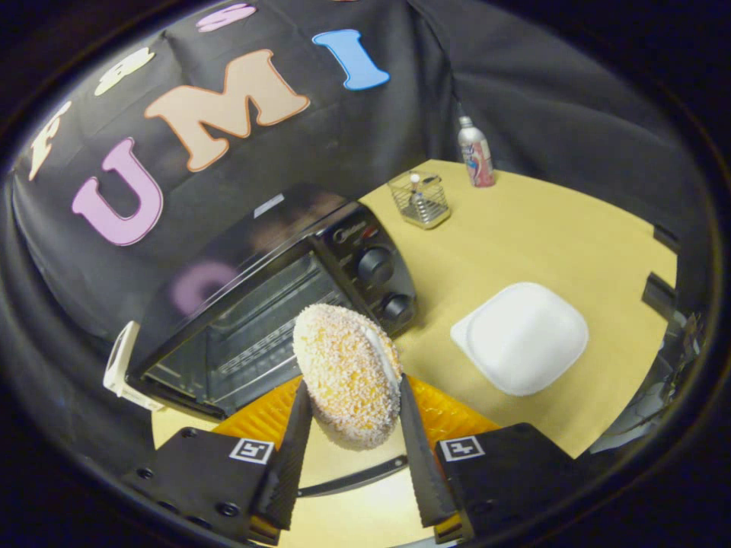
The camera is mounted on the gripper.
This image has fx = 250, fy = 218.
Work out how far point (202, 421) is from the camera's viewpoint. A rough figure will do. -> The depth is 29 cm.
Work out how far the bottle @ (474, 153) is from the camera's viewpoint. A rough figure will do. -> The depth is 42 cm.
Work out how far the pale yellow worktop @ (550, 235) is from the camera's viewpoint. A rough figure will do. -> The depth is 32 cm.
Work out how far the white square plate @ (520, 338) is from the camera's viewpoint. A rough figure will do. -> The depth is 23 cm.
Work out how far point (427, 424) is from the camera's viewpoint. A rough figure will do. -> The depth is 8 cm.
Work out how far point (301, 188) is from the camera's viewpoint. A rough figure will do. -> The depth is 32 cm.
